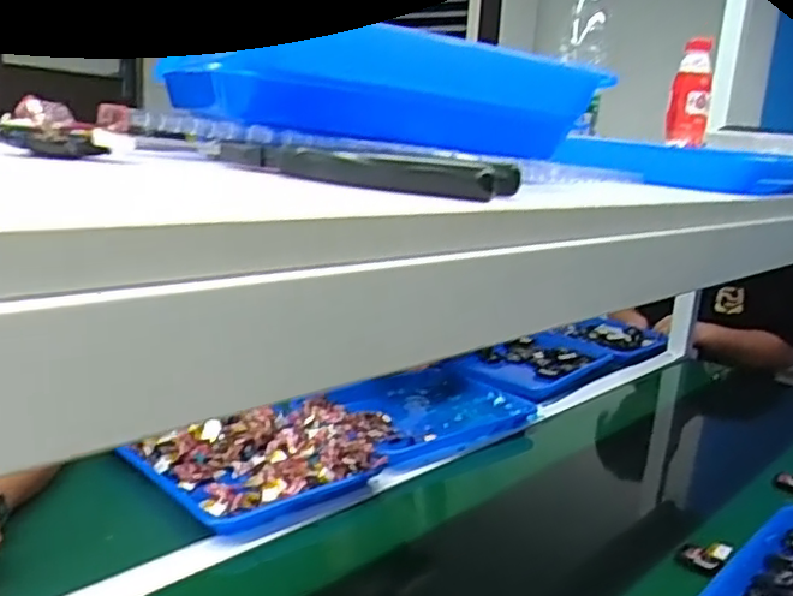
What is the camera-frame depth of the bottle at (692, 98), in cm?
123.7
